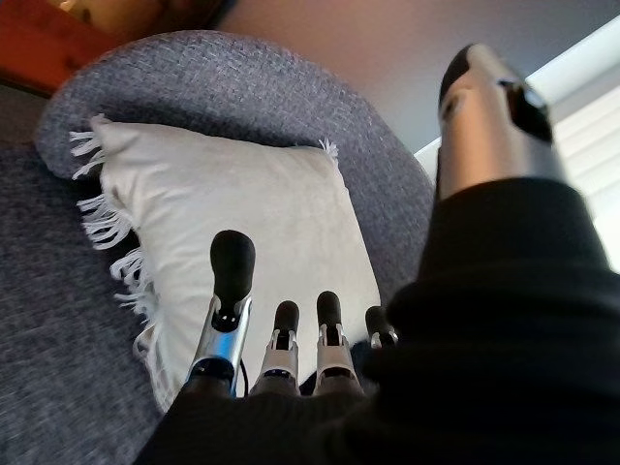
How distant is the spot at [148, 426] from the spot at [109, 272] (inches)?
Answer:
7.5
In this image, is the spot at [209, 198] over 10 inches away from the camera? Yes or no?
Answer:
yes
Check which of the spot at [197, 292] and the spot at [152, 122] is farther from the camera.
Answer:
spot at [152, 122]
How much depth separates the spot at [148, 426] from the spot at [109, 272] (inches)?
Answer:
2.4
